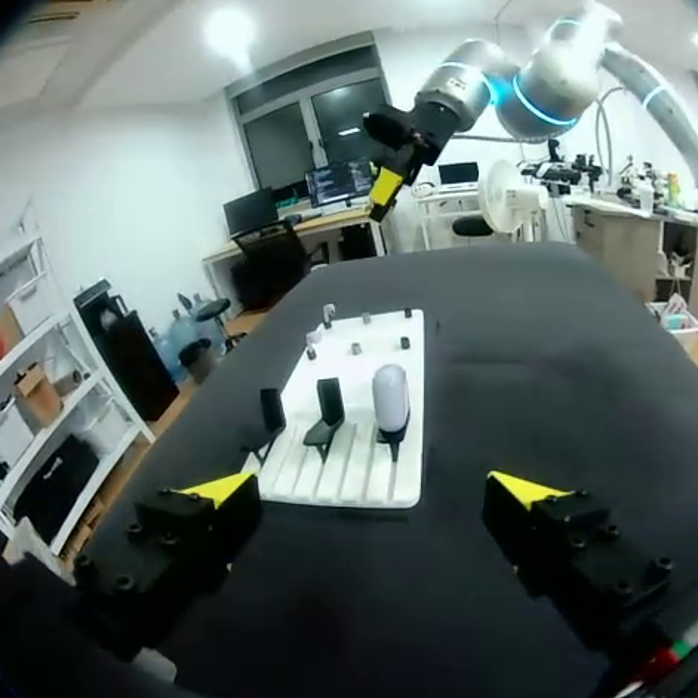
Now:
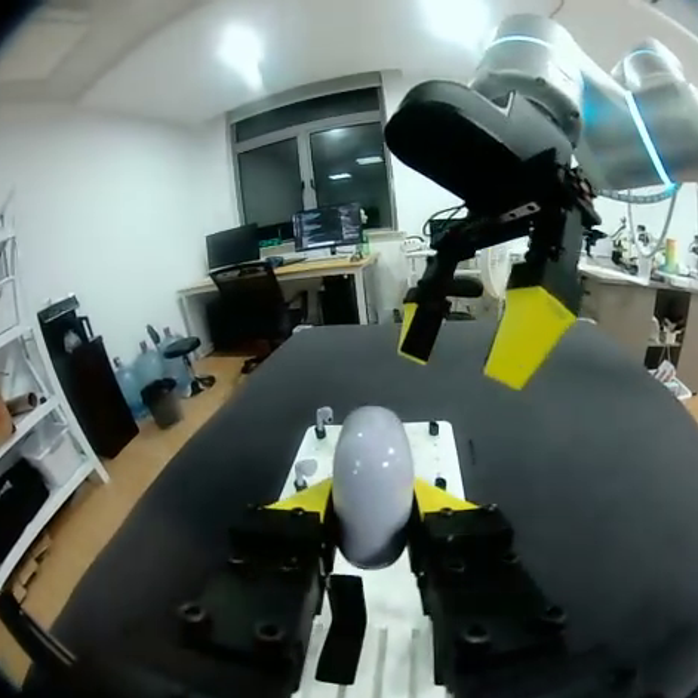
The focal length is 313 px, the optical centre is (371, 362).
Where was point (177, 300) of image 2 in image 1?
[203, 267]
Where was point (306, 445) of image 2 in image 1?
[316, 335]
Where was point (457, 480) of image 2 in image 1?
[419, 344]
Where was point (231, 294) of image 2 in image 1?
[255, 253]
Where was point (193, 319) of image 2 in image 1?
[220, 283]
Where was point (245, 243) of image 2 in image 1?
[262, 206]
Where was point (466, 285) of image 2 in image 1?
[474, 224]
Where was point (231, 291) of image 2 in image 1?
[254, 251]
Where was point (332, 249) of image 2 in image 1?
[347, 202]
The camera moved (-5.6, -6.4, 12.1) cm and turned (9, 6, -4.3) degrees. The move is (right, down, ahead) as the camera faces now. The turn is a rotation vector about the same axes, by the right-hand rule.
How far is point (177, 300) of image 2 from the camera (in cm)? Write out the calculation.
Same point in image 1: (203, 267)
Lens distortion: too large to triangulate
Depth by eye ≈ 230.8 cm
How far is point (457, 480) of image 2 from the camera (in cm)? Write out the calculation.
Same point in image 1: (419, 344)
Lens distortion: too large to triangulate
Depth by eye ≈ 25.0 cm
